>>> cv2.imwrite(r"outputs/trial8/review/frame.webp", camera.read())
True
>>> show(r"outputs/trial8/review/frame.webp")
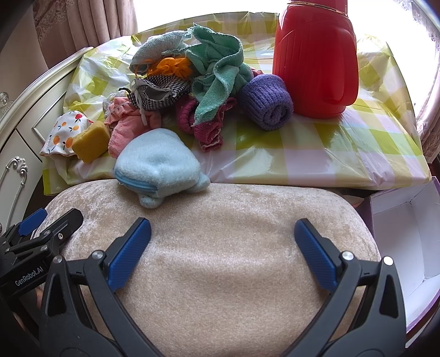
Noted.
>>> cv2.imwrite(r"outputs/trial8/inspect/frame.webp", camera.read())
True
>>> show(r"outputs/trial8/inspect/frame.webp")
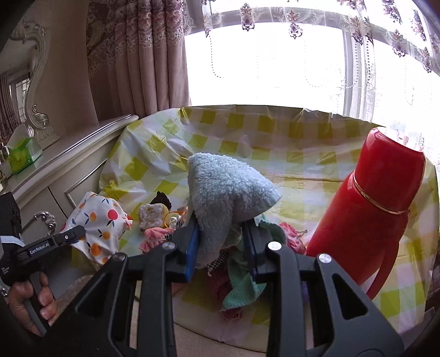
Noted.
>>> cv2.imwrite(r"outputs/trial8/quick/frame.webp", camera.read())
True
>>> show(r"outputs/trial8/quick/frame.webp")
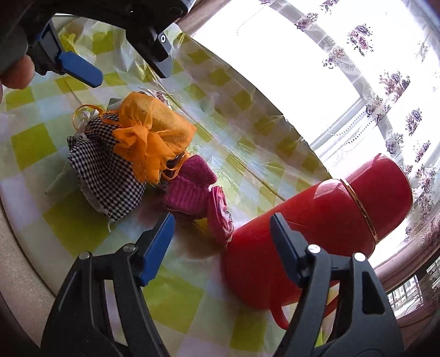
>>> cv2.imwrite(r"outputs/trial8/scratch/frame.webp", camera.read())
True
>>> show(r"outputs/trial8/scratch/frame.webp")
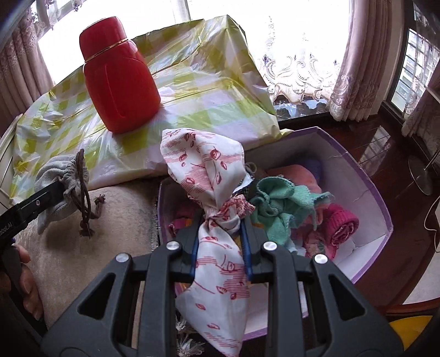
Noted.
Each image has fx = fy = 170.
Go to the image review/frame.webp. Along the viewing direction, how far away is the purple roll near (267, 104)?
17.4 cm
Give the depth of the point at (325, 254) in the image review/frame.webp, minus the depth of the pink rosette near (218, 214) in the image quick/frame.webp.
-10.9 cm
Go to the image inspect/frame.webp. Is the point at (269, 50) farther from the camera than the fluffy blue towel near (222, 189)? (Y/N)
Y
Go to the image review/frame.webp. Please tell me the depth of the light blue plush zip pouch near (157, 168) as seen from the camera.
11.7 cm
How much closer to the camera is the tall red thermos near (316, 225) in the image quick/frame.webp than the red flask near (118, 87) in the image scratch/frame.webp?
8.2 cm
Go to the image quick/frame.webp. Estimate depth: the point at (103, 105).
21.3 cm
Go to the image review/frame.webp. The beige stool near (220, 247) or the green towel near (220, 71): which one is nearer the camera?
The beige stool
